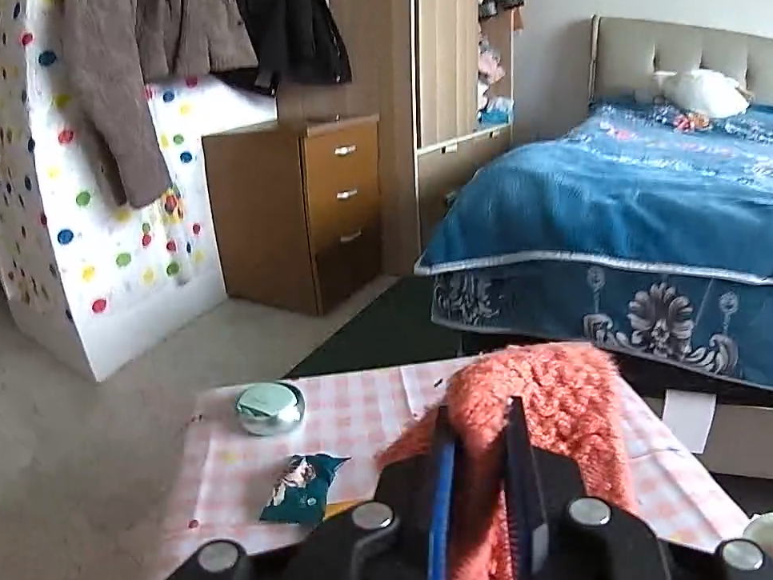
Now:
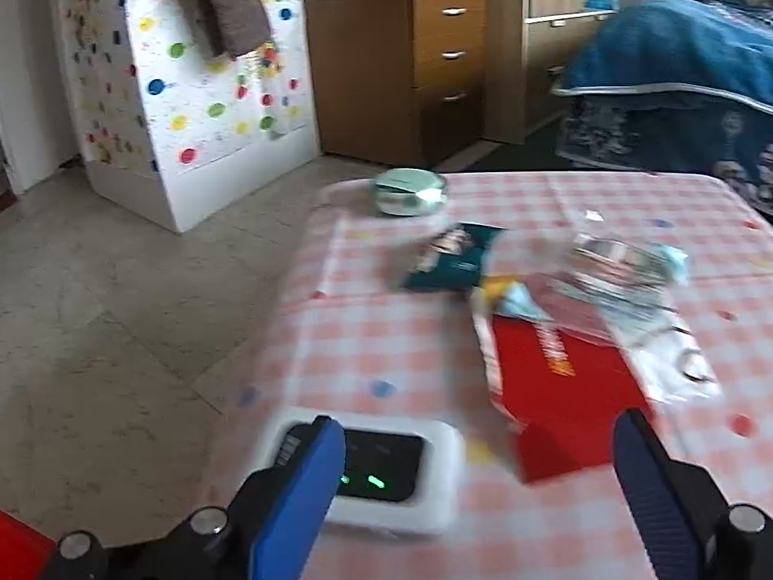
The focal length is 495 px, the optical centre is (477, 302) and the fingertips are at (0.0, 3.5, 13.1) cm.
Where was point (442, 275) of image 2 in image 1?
[289, 510]
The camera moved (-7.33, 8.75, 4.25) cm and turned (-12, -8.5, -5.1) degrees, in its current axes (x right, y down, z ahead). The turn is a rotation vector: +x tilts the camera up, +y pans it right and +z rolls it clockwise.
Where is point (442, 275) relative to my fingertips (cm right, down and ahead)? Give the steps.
Match in image 1: (289, 510)
Lens distortion: too large to triangulate
Depth by eye ≈ 32.2 cm
Right of the camera = (x − centre x) × depth ÷ focal length = (442 − 477) × 32.2 ÷ 495 = -2.3 cm
Down from the camera = (y − centre y) × depth ÷ focal length = (275 − 302) × 32.2 ÷ 495 = -1.8 cm
Offset = (right, down, depth) − fingertips = (-2.3, -1.8, 32.2) − (0.0, 3.5, 13.1) = (-2.3, -5.3, 19.1) cm
Between the fingers? no
